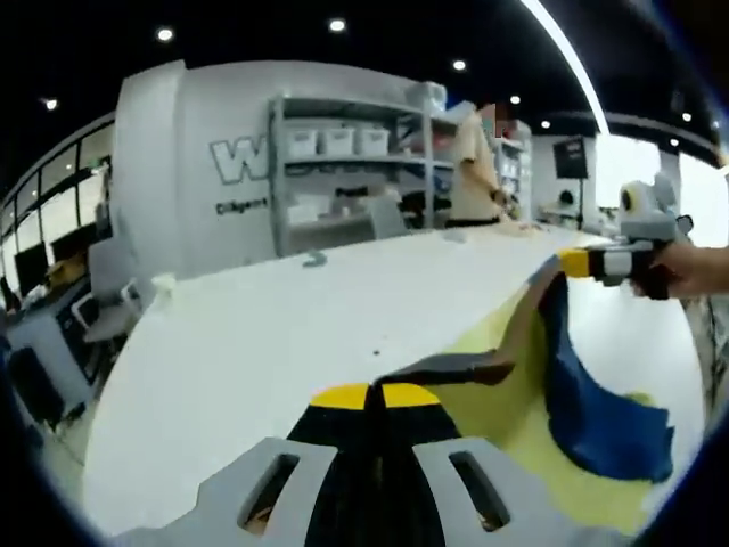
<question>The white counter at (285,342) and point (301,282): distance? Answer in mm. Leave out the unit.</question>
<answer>261</answer>
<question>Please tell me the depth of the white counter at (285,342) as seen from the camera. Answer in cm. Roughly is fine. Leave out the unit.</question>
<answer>36</answer>
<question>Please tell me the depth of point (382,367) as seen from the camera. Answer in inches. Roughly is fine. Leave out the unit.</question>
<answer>12</answer>
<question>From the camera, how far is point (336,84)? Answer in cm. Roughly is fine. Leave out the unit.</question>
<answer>216</answer>
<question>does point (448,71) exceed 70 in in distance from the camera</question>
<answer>Yes</answer>
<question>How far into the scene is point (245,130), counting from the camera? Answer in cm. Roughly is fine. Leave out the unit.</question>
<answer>186</answer>
